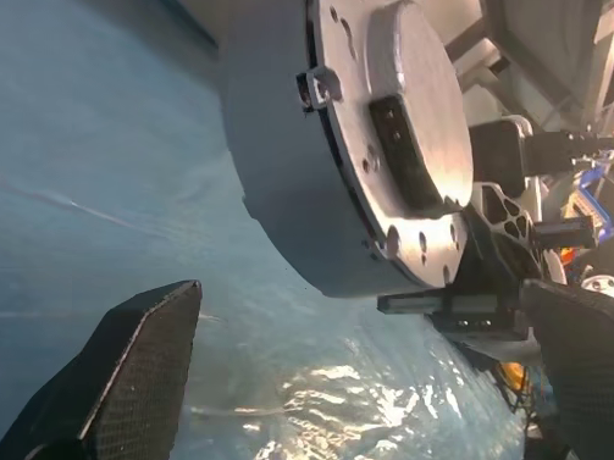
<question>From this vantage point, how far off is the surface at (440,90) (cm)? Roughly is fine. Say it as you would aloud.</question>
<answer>Thirteen centimetres</answer>
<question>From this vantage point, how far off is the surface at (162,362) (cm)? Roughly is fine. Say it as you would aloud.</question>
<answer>Eight centimetres</answer>
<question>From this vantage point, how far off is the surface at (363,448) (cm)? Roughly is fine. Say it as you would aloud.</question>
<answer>Thirty-two centimetres</answer>
